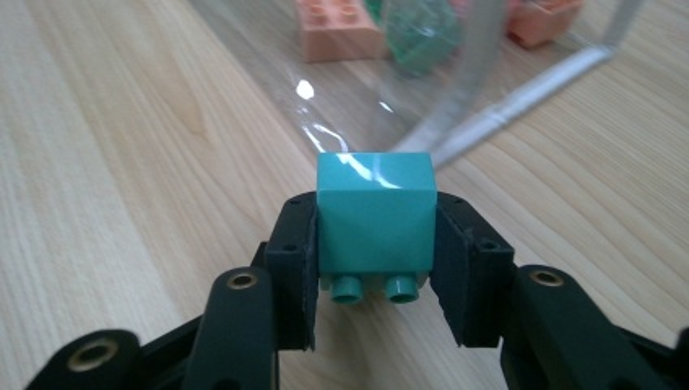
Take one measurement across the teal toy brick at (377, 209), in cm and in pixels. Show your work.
Real span ≈ 3.1 cm
Edges: (377, 153), (377, 275)
Span in the image = 275 − 153 = 122 px
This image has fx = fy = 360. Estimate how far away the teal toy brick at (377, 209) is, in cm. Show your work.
Distance from the camera = focal length × real span ÷ span in the image = 360 × 3.1 ÷ 122 = 9.1 cm
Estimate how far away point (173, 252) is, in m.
0.127
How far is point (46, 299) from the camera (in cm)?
11.5
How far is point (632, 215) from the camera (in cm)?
15.4
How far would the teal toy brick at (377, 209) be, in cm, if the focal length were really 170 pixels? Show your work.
Distance from the camera = focal length × real span ÷ span in the image = 170 × 3.1 ÷ 122 = 4.3 cm
